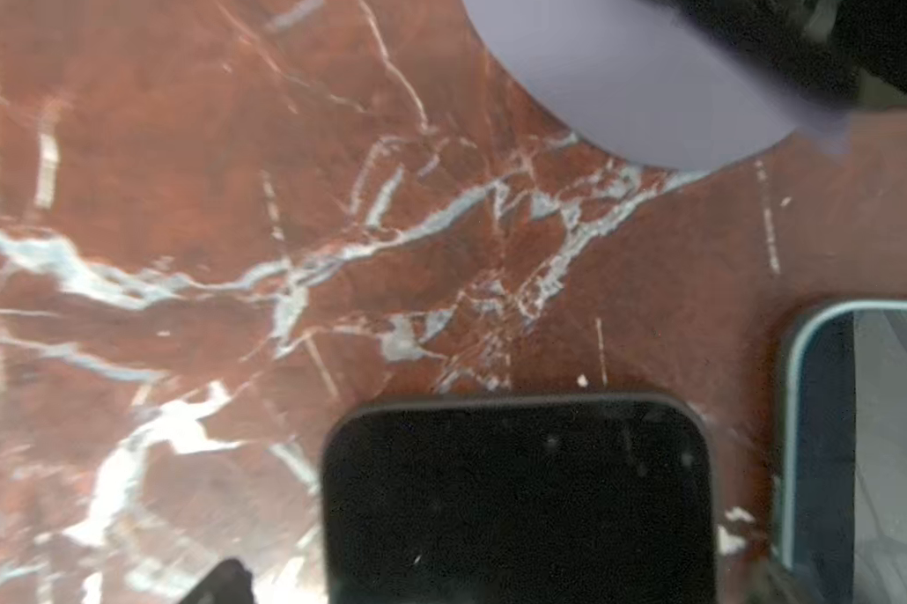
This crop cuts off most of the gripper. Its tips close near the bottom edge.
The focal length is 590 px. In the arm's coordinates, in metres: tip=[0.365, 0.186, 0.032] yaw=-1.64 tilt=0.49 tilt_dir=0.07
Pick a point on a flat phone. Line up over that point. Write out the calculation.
Flat phone: at (518, 495)
Spot straight below the gripper: (503, 551)
Gap right in the image ≈ 0.002 m
Gap up in the image ≈ 0.010 m
Image right, in the arm's axes = (cos(yaw), sin(yaw)) = (cos(-1.64), sin(-1.64)) = (-0.069, -0.998)
Image up, in the arm's axes = (-sin(yaw), cos(yaw)) = (0.998, -0.069)
Move = gap right × image right + gap up × image up = 0.002 × (-0.069, -0.998) + 0.010 × (0.998, -0.069) = (0.010, -0.003) m
Target = tip + move = (0.365, 0.186) + (0.010, -0.003) = (0.375, 0.183) m
Distance to move = √(0.010² + (-0.003)²) = 0.010 m
Lined up before moving (within 0.02 m)? 0.010 < 0.02, so yes
